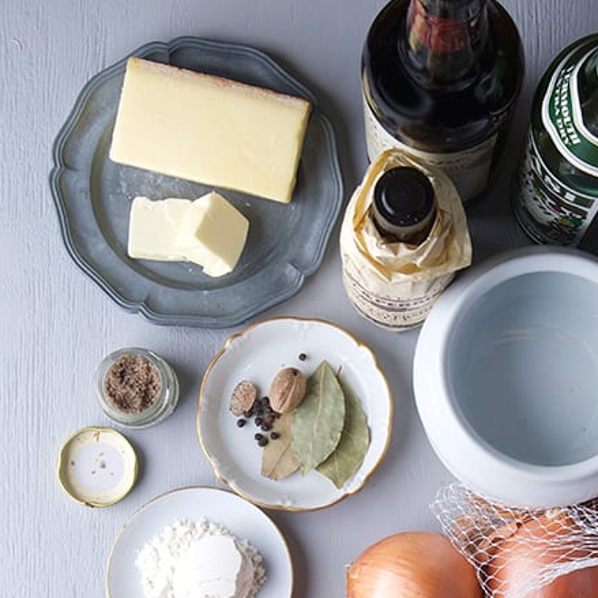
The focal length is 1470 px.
**What is the depth value of the white ceramic soup crock located at [576, 358] in m?**
Approximately 0.715 m.

**How far back from the lens is the pewter plate located at [119, 184] in m?**
Maybe 0.780 m.

**What's the 3D distance point [40, 342] to the white ceramic soup crock located at [576, 358] in m?**
I'd say 0.292 m.

